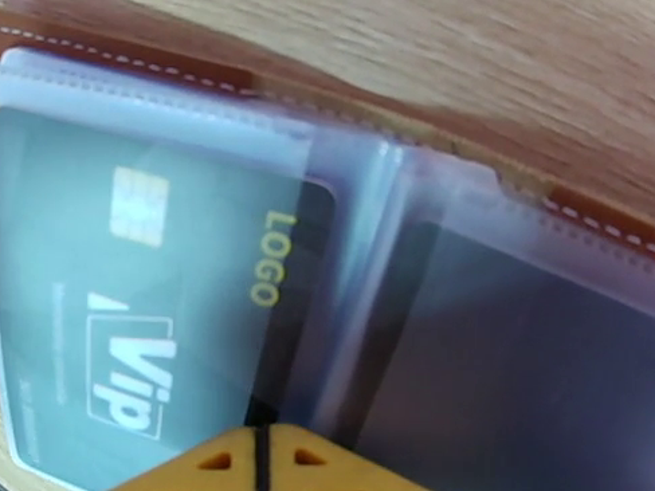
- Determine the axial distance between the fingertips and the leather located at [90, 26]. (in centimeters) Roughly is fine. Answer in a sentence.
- Counting only the direction the gripper points, the leather located at [90, 26] is ahead of the jaw tips by 4 cm.
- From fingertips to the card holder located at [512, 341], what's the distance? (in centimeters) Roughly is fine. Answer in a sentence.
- The gap between the jaw tips and the card holder located at [512, 341] is about 5 cm.
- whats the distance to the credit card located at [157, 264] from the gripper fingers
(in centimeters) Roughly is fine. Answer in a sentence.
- From the end effector fingertips to the credit card located at [157, 264] it is 4 cm.
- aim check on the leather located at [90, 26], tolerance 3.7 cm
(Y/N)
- N
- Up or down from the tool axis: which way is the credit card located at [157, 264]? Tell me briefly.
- Move up.
